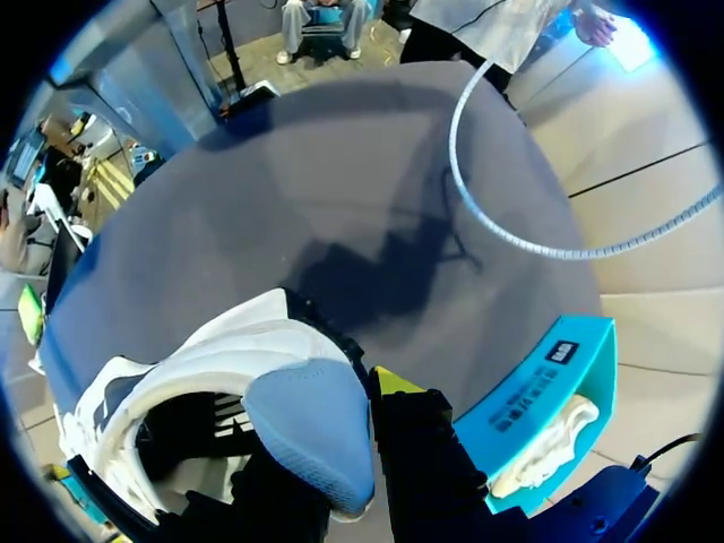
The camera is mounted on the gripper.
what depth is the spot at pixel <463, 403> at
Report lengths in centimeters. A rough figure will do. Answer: roughly 33 centimetres
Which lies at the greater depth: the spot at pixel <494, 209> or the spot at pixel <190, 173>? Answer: the spot at pixel <494, 209>
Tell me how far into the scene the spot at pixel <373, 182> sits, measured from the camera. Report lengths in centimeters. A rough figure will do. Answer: roughly 33 centimetres
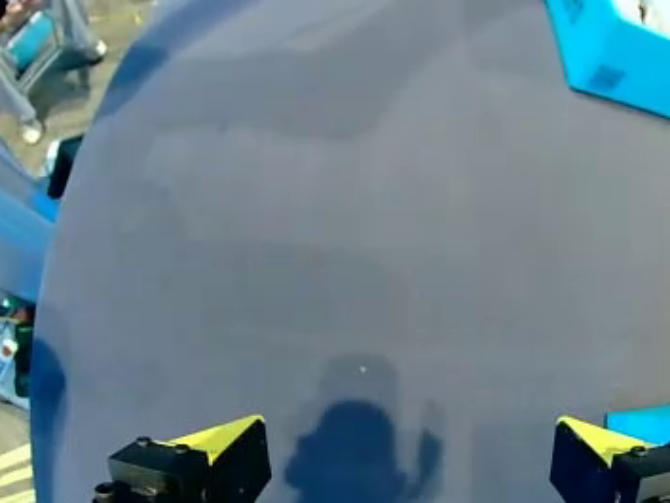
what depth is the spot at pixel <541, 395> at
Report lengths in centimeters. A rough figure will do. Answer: roughly 32 centimetres
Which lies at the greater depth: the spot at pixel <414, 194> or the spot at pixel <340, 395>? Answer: the spot at pixel <414, 194>
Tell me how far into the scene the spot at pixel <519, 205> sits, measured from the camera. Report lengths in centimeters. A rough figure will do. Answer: roughly 38 centimetres
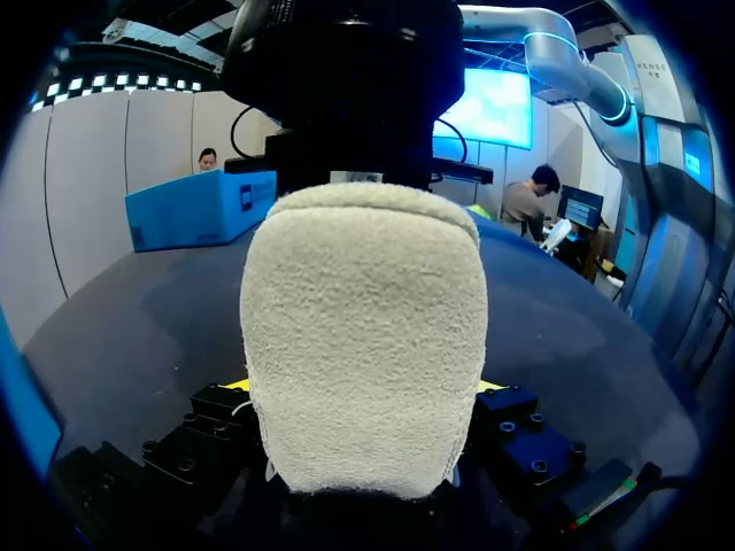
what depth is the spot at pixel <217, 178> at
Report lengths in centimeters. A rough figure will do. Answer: roughly 34 centimetres
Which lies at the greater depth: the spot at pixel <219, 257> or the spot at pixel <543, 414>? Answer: the spot at pixel <219, 257>
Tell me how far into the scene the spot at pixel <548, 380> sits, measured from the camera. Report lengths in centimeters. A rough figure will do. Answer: roughly 14 centimetres
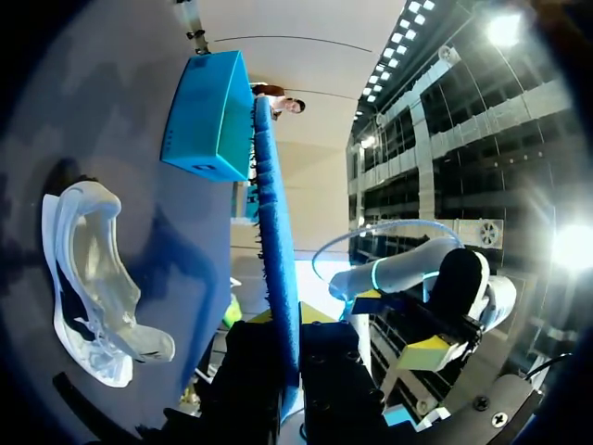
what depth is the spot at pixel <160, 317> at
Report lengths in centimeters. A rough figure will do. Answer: roughly 35 centimetres
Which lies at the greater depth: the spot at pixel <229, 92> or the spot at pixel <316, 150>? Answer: the spot at pixel <316, 150>
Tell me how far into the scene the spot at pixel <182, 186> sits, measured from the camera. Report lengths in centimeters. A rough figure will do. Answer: roughly 46 centimetres
